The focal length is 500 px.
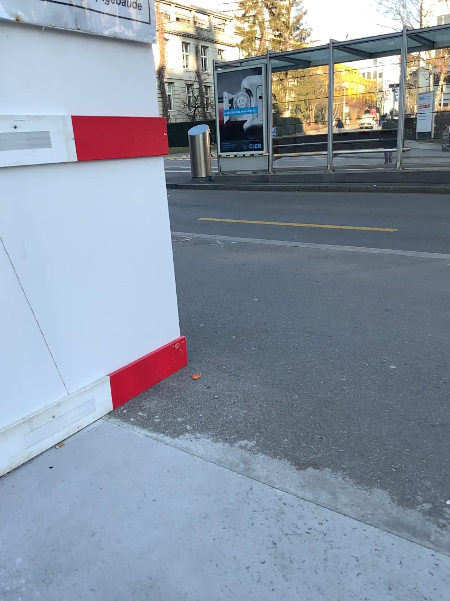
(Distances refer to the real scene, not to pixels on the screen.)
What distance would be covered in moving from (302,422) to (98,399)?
779 mm

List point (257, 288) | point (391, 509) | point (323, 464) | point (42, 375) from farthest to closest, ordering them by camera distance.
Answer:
1. point (257, 288)
2. point (42, 375)
3. point (323, 464)
4. point (391, 509)

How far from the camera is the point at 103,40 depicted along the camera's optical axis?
5.67 ft

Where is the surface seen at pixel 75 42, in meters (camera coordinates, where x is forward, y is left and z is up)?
(1.65, 0.49, 0.83)

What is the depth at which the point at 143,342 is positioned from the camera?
2.12 metres

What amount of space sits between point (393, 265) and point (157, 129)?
2.72 metres

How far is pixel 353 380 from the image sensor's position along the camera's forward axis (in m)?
2.16

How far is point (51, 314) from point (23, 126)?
61 centimetres

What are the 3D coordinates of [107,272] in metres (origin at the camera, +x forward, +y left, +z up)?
(1.90, 0.44, 0.08)

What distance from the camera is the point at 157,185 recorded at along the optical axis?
205cm

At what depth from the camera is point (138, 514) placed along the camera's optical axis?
4.64ft

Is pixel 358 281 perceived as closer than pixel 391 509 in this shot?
No

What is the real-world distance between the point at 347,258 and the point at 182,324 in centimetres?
200

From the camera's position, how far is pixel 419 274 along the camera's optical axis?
378cm

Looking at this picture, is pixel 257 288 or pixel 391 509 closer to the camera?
pixel 391 509

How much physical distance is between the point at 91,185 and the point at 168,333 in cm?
77

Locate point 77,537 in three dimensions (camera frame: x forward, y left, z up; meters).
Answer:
(1.33, 0.39, -0.65)

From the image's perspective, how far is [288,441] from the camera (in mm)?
1727

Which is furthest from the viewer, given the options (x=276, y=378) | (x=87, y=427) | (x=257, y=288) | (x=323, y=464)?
(x=257, y=288)

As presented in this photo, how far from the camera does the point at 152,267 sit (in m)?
2.11

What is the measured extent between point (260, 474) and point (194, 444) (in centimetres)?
28

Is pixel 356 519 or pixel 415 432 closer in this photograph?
pixel 356 519

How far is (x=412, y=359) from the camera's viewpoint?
2.34 metres
